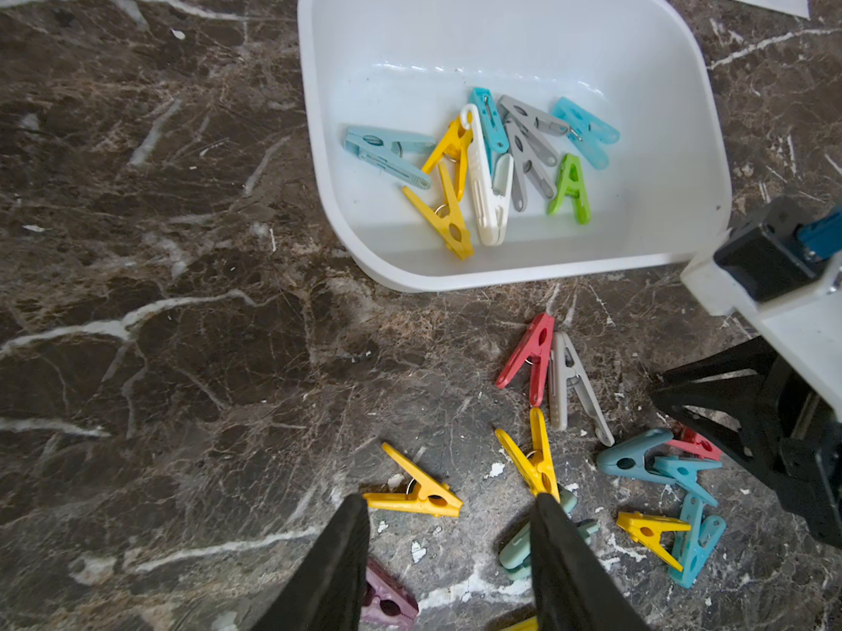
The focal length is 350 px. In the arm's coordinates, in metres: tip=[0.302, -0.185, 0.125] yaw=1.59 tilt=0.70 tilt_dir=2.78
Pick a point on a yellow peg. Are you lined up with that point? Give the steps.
Yellow peg: pixel (417, 489)
Going straight down, the gripper lands at: (390, 448)
Offset right in the picture ≈ 0.016 m
Offset up in the picture ≈ -0.022 m
Picture right, in the arm's axes = (cos(yaw), sin(yaw)) = (cos(1.59), sin(1.59)) = (-0.019, 1.000)
Picture up, in the arm's axes = (-sin(yaw), cos(yaw)) = (-1.000, -0.019)
Move = offset right × picture right + offset up × picture up = 0.016 × (-0.019, 1.000) + (-0.022) × (-1.000, -0.019) = (0.022, 0.016) m
Goal = tip + move = (0.302, -0.185) + (0.022, 0.016) = (0.324, -0.169) m
Distance to move = √(0.022² + 0.016²) = 0.027 m
Lined up (within 0.02 m)? 0.027 ≥ 0.02, so no
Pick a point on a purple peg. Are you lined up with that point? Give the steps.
Purple peg: pixel (387, 598)
Going straight down, the gripper lands at: (390, 448)
Offset right in the picture ≈ 0.000 m
Offset up in the picture ≈ -0.071 m
Picture right, in the arm's axes = (cos(yaw), sin(yaw)) = (cos(1.59), sin(1.59)) = (-0.019, 1.000)
Picture up, in the arm's axes = (-sin(yaw), cos(yaw)) = (-1.000, -0.019)
Move = offset right × picture right + offset up × picture up = 0.000 × (-0.019, 1.000) + (-0.071) × (-1.000, -0.019) = (0.071, 0.001) m
Goal = tip + move = (0.302, -0.185) + (0.071, 0.001) = (0.373, -0.184) m
Distance to move = √(0.071² + 0.001²) = 0.071 m
Lined up (within 0.02 m)? 0.071 ≥ 0.02, so no
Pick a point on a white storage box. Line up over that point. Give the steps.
White storage box: pixel (311, 109)
Going straight down, the gripper lands at: (390, 448)
Offset right in the picture ≈ -0.045 m
Offset up in the picture ≈ 0.138 m
Picture right, in the arm's axes = (cos(yaw), sin(yaw)) = (cos(1.59), sin(1.59)) = (-0.019, 1.000)
Picture up, in the arm's axes = (-sin(yaw), cos(yaw)) = (-1.000, -0.019)
Move = offset right × picture right + offset up × picture up = -0.045 × (-0.019, 1.000) + 0.138 × (-1.000, -0.019) = (-0.137, -0.048) m
Goal = tip + move = (0.302, -0.185) + (-0.137, -0.048) = (0.165, -0.233) m
Distance to move = √((-0.137)² + (-0.048)²) = 0.145 m
Lined up before moving (within 0.02 m)? 0.145 ≥ 0.02, so no
